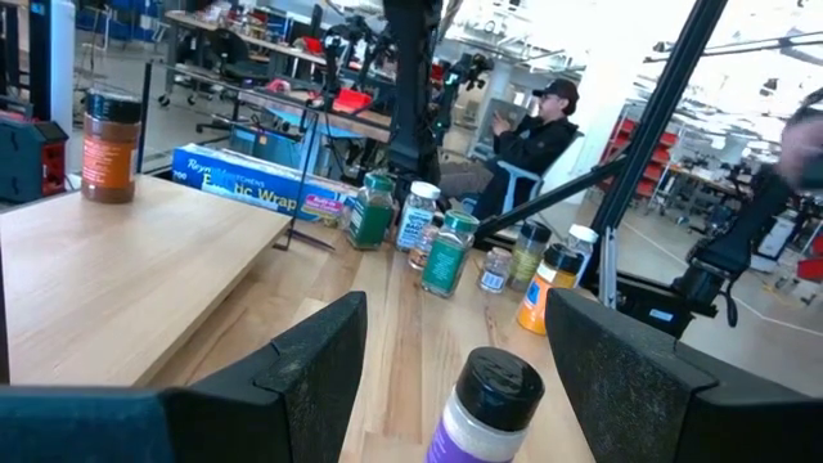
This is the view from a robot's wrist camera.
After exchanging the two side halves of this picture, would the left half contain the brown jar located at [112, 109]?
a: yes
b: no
b
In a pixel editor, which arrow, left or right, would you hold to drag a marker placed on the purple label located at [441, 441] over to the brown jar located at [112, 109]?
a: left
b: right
a
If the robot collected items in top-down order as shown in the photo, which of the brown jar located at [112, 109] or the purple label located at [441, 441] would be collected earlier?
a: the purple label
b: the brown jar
b
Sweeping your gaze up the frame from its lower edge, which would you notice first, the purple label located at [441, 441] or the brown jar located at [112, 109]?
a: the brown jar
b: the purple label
b
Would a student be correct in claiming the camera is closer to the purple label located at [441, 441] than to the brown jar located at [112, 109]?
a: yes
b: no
a
